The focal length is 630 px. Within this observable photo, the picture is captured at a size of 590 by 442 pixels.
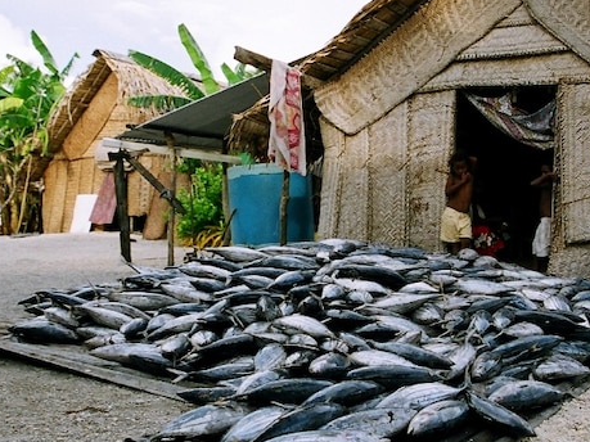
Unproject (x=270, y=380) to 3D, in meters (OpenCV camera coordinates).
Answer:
(-0.10, 0.75, 3.04)

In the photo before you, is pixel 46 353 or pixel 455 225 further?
pixel 455 225

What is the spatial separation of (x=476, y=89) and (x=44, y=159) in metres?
15.6

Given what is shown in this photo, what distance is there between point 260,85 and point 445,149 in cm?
315

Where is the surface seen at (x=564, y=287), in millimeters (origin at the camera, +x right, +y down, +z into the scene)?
(2349, 582, 5206)

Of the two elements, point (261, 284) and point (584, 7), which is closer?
point (261, 284)

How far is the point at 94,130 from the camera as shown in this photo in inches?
721

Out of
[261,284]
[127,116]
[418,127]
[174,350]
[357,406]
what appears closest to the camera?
[357,406]

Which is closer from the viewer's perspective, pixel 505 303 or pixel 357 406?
pixel 357 406

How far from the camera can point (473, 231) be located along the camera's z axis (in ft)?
27.3

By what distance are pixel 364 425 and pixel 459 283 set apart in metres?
2.70

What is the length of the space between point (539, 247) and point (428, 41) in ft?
9.45

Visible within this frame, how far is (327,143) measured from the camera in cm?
848

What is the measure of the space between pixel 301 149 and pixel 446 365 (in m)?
4.69

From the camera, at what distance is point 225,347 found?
12.2 feet

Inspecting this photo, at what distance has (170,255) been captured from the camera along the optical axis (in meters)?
8.94

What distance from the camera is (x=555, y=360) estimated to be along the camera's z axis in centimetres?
332

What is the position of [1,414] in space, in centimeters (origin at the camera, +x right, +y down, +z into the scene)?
(-128, 86, 308)

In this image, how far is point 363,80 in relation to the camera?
8.11 metres

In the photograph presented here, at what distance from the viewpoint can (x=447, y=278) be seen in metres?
5.06

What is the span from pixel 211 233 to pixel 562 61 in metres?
8.73

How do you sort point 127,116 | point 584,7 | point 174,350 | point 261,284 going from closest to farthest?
point 174,350 → point 261,284 → point 584,7 → point 127,116

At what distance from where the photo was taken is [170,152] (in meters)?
9.12
